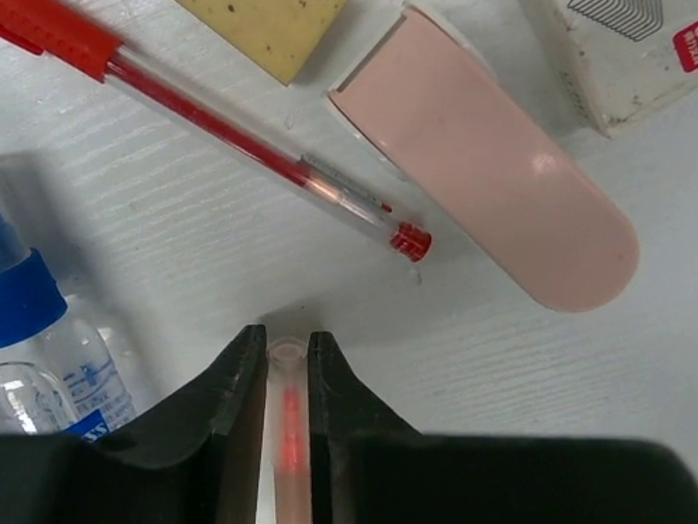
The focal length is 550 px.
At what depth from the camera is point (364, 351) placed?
0.15 m

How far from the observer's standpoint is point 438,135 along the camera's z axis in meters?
0.10

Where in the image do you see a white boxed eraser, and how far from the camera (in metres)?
[628,9], 0.109 metres

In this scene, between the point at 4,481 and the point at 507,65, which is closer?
the point at 4,481

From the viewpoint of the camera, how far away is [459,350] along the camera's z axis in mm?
154

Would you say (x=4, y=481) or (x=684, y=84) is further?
(x=684, y=84)

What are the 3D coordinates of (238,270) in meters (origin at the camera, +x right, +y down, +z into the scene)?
(-0.029, 0.002, 0.141)

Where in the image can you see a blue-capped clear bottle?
(10,318)

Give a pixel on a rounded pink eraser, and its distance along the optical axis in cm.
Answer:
(495,177), 10.1 cm

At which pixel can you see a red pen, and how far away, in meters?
[143,65], 0.119 meters

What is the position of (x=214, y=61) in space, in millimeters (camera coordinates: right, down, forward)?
(-30, -45, 121)

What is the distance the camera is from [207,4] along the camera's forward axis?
0.11 metres

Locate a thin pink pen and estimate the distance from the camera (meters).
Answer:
(287, 451), 0.157 meters

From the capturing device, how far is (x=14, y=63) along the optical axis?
0.12m

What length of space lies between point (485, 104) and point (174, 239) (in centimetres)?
8.1

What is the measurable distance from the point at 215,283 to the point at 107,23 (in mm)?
65

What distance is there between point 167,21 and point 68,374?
84 mm

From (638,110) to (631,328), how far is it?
6.5cm

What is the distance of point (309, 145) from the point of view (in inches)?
5.11

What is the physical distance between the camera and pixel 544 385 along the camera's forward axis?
16.1 cm

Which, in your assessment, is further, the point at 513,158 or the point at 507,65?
the point at 507,65

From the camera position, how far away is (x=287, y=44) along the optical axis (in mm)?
110
